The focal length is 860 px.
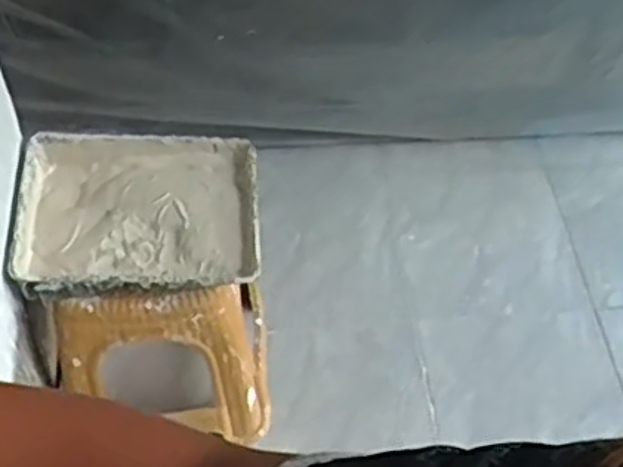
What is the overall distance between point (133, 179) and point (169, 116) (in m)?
0.401

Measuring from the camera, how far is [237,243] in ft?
4.193

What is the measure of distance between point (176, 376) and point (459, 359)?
580 mm

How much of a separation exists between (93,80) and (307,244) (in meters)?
0.542

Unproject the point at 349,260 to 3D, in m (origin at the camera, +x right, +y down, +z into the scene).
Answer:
(0.080, 0.057, 1.787)

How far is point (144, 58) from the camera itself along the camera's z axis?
62.88 inches

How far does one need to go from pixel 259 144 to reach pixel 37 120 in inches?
17.83

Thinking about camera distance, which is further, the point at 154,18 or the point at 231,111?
the point at 231,111

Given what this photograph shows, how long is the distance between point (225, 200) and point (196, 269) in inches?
4.73

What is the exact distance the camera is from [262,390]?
156.2 cm

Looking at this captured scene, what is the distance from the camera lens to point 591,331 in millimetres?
1684

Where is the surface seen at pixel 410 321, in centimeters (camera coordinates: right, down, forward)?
(19.8, 17.6, 170.5)

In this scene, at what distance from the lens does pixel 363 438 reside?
1.633 metres

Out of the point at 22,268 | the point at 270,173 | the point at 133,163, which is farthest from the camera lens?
the point at 270,173

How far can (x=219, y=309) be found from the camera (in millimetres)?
1307

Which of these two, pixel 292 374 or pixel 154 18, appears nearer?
pixel 154 18

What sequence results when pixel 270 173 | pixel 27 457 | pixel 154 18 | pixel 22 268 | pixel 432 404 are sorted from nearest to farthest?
pixel 27 457 → pixel 22 268 → pixel 154 18 → pixel 432 404 → pixel 270 173

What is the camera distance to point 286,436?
1.606 meters

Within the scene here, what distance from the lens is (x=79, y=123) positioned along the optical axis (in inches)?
69.40

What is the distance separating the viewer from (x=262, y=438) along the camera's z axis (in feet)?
5.220

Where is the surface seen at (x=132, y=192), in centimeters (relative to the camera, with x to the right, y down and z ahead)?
(-28.5, -6.5, 137.4)

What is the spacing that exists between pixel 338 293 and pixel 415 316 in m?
0.165

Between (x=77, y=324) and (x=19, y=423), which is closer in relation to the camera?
(x=19, y=423)
